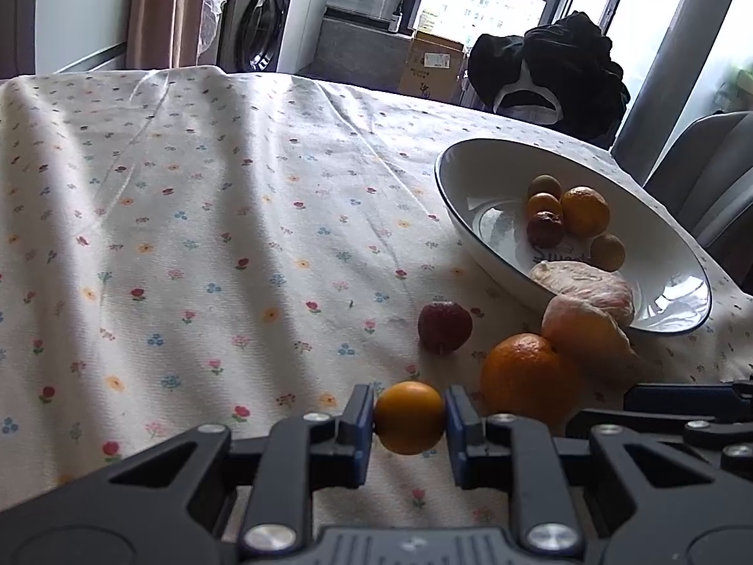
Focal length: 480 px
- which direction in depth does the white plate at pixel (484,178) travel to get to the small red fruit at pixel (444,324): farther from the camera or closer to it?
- Closer.
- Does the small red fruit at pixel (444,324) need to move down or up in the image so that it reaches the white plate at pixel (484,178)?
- Up.
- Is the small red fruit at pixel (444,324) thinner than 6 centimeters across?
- Yes.
